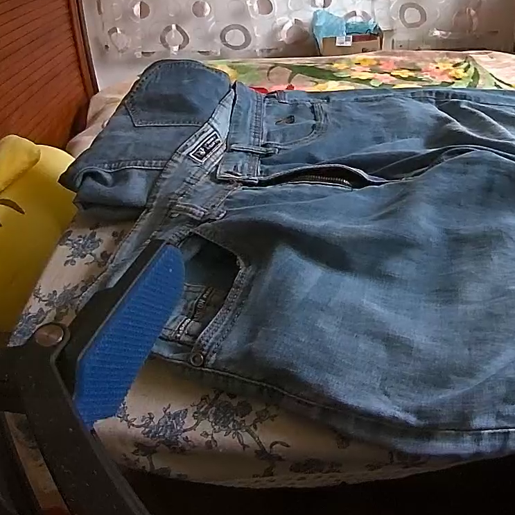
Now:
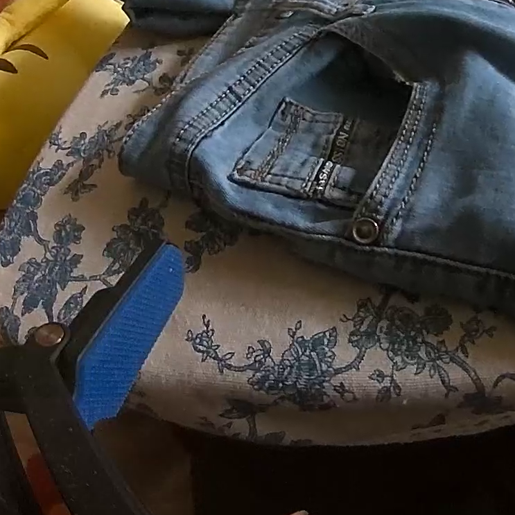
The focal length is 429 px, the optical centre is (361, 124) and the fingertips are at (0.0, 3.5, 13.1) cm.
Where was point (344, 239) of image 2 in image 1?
[187, 363]
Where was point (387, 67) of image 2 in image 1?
[233, 253]
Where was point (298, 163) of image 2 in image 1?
[171, 319]
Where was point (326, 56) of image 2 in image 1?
[195, 247]
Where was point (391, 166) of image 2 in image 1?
[214, 324]
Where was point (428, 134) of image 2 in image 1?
[240, 303]
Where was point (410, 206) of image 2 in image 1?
[220, 347]
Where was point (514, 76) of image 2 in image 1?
[314, 256]
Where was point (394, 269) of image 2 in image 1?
[215, 380]
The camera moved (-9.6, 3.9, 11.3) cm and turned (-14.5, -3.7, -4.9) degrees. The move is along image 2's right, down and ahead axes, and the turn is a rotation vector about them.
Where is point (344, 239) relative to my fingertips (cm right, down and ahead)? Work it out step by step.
In image 1: (187, 363)
Lens distortion: too large to triangulate
Depth ≈ 14.2 cm
Right of the camera = (x - centre x) * depth / focal length = (344 - 361) * 14.2 / 429 = -0.6 cm
Down from the camera = (y - centre y) * depth / focal length = (239 - 124) * 14.2 / 429 = 3.8 cm
From the fingertips = (right, down, depth) - fingertips = (-0.6, 3.8, 14.2) - (0.0, 3.5, 13.1) = (-0.6, 0.3, 1.1) cm
If I closed now, would that point be between the fingertips? maybe
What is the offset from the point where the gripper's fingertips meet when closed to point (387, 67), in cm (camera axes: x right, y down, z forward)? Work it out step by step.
In image 1: (233, 253)
Lens distortion: too large to triangulate
Depth ≈ 21.3 cm
Right of the camera = (x - centre x) * depth / focal length = (387 - 361) * 21.3 / 429 = 1.3 cm
Down from the camera = (y - centre y) * depth / focal length = (67 - 124) * 21.3 / 429 = -2.8 cm
From the fingertips = (right, down, depth) - fingertips = (1.3, -2.8, 21.3) - (0.0, 3.5, 13.1) = (1.3, -6.3, 8.2) cm
If I closed now, would that point be between the fingertips? no
